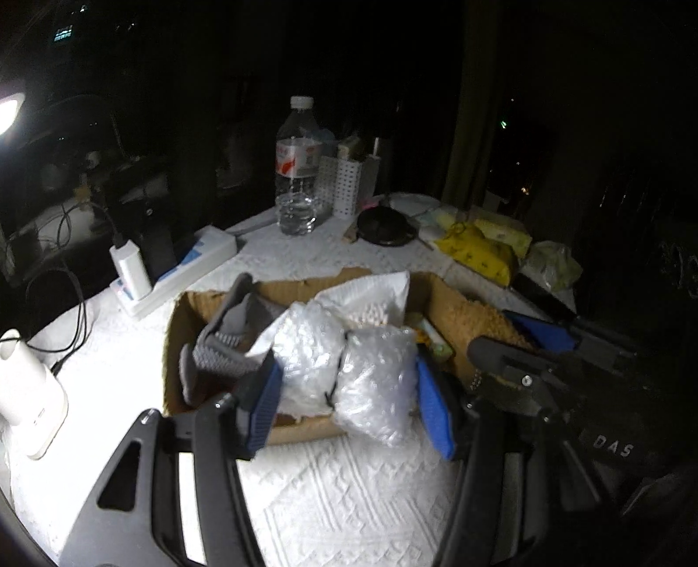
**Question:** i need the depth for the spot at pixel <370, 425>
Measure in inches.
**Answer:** Approximately 3.6 in

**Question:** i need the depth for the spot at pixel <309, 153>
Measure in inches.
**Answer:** Approximately 13.7 in

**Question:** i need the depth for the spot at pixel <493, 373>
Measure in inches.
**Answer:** Approximately 4.8 in

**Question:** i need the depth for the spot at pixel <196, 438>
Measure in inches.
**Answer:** Approximately 2.2 in

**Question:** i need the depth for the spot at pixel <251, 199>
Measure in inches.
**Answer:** Approximately 18.8 in

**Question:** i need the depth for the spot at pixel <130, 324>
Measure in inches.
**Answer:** Approximately 9.3 in

